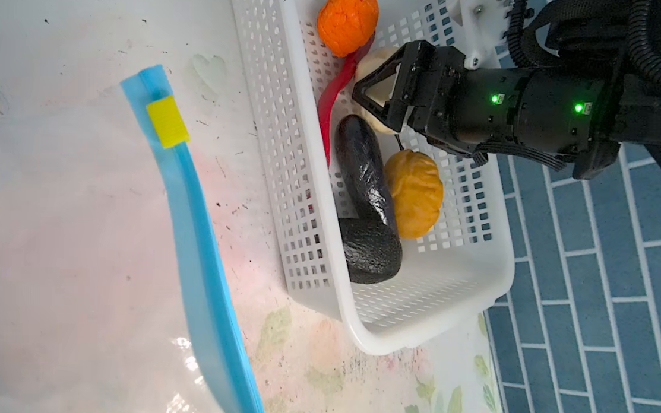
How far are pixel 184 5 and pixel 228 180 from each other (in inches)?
5.63

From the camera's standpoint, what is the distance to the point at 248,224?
0.344 meters

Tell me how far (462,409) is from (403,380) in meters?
0.132

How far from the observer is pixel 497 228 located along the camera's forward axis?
1.420ft

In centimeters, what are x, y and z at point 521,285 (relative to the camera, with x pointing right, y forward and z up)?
(28.5, 64.9, -11.9)

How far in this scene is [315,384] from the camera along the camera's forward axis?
36.1cm

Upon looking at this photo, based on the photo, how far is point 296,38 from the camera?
27.9 cm

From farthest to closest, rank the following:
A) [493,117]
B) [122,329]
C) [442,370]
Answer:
[442,370] → [493,117] → [122,329]

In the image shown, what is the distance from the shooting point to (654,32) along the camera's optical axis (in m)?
0.267

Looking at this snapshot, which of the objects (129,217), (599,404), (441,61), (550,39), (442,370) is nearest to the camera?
(129,217)

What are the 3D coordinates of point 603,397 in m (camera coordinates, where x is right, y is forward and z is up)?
(0.370, 0.586, -0.250)

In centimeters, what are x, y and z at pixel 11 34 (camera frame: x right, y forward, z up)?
(-20.7, 24.5, 10.4)

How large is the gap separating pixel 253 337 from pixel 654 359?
0.525m

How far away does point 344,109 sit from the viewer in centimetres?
42.1

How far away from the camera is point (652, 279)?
550mm

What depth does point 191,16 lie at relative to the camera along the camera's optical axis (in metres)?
0.347

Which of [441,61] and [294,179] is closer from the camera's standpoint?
[294,179]

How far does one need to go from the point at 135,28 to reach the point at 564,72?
0.308 m

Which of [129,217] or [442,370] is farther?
[442,370]

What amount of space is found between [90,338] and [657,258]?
2.070ft

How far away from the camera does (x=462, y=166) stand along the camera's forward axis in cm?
44.9

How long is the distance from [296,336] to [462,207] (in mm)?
219
